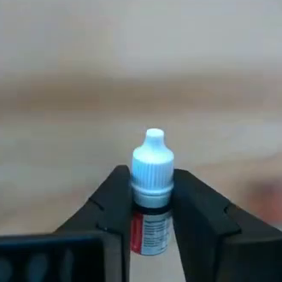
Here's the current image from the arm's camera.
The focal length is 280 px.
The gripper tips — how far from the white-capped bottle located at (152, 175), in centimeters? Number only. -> 2.6
